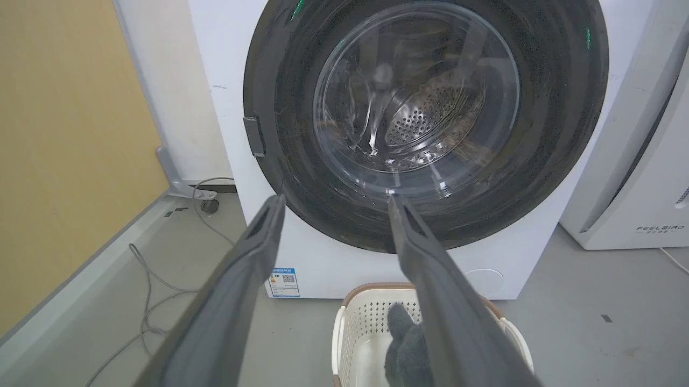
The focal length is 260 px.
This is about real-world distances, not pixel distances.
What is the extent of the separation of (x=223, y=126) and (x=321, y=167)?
170 millimetres

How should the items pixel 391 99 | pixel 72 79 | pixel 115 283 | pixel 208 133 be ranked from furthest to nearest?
pixel 208 133
pixel 115 283
pixel 72 79
pixel 391 99

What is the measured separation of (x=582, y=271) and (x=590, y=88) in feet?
2.110

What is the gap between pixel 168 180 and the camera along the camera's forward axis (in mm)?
1045

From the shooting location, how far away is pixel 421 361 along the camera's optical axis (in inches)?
14.42

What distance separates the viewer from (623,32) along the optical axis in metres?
0.314

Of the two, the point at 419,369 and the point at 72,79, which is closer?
the point at 419,369

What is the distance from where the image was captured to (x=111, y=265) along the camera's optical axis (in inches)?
32.28

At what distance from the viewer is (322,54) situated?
355mm

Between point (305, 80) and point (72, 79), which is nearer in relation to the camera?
point (305, 80)

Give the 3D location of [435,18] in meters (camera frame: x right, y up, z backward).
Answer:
(0.126, 0.226, -0.343)

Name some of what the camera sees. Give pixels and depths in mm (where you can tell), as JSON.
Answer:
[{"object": "cable", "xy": [148, 301]}, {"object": "dark plush", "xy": [401, 339]}, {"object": "white appliance", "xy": [635, 178]}, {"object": "label", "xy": [283, 276], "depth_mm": 605}, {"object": "basket", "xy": [355, 323], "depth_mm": 542}, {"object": "drum", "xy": [425, 109], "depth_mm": 437}]

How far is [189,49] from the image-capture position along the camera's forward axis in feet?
2.736

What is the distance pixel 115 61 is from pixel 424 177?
968 millimetres

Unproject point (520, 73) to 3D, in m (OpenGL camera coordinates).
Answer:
(0.240, 0.152, -0.341)

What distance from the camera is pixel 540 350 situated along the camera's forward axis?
1.784 ft

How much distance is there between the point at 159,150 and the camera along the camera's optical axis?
976mm

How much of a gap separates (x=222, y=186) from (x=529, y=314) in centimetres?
113.3
